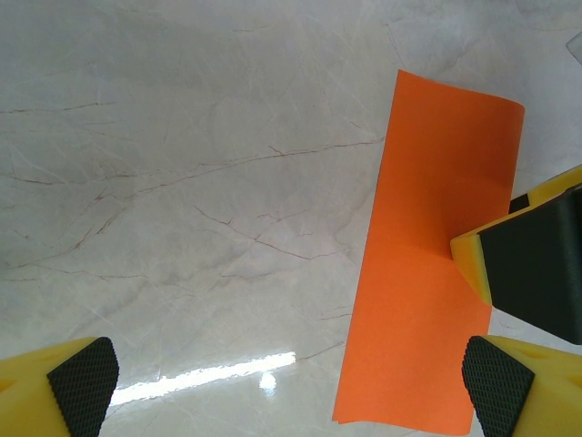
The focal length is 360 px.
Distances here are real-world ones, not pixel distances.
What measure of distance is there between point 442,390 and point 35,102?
25.0 cm

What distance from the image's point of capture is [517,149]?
0.236m

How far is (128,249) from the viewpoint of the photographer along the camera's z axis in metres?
0.134

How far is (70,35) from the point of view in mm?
120

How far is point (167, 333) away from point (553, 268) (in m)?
0.156

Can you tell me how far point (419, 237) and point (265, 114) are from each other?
0.366ft

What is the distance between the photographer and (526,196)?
8.71 inches

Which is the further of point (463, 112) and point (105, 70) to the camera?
point (463, 112)

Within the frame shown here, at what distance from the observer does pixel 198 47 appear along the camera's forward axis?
14.0 centimetres

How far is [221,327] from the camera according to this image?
154 millimetres

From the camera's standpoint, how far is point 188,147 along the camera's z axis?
0.141 m

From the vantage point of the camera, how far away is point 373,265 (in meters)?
0.191

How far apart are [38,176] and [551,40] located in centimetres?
32.9

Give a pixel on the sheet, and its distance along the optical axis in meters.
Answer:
[427,273], 0.206 meters

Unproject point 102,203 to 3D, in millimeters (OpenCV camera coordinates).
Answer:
(-66, -6, 129)

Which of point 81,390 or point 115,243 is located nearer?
point 81,390

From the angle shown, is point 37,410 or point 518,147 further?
point 518,147

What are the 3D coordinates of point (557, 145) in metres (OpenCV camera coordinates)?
(0.209, -0.057, 0.272)
